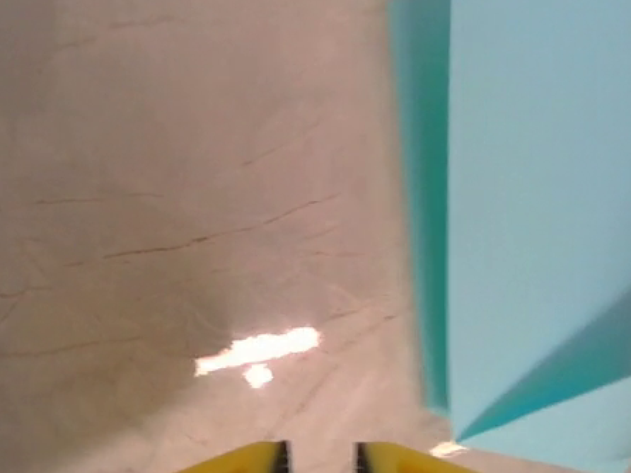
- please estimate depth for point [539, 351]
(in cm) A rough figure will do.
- Looks like 16 cm.
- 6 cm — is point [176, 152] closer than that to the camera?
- nope
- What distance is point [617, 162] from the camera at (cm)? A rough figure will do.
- The depth is 16 cm.
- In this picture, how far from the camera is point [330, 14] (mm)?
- Point [330, 14] sits about 96 mm away.
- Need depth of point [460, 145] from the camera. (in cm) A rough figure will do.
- It's about 12 cm away.
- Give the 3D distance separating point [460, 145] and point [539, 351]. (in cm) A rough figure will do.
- I get 7 cm.
